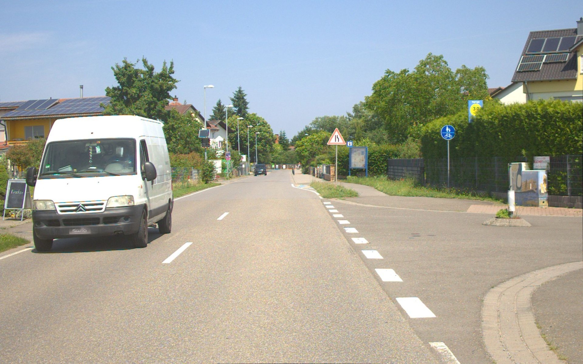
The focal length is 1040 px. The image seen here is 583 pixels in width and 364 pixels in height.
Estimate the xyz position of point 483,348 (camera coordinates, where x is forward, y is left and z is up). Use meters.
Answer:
(8.44, -1.57, -1.37)

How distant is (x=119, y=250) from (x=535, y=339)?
1037cm

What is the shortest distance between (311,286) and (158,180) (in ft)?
24.8

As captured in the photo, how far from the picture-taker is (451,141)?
153ft

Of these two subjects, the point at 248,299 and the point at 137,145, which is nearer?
the point at 248,299

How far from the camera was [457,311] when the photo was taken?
10537mm

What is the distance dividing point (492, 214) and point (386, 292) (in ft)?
60.1

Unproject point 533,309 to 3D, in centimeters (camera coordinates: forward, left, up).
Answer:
(1060, -248, -133)

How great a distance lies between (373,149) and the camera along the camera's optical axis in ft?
236

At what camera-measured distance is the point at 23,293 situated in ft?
39.8

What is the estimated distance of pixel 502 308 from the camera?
10.8 m

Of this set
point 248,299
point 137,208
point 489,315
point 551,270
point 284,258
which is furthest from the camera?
point 137,208

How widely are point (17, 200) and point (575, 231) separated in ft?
52.7

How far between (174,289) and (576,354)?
548 centimetres

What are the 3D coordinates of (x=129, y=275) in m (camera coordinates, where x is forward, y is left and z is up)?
(13.71, 2.10, -1.28)

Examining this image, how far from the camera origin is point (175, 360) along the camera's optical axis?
312 inches

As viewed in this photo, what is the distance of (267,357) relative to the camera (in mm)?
8111

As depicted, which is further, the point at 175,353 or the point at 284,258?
the point at 284,258

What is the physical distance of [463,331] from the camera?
9.31 m

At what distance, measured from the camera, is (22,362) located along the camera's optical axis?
7834 mm

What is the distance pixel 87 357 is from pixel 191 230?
1479 cm

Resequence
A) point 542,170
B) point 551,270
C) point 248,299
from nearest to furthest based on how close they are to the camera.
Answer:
point 248,299, point 551,270, point 542,170
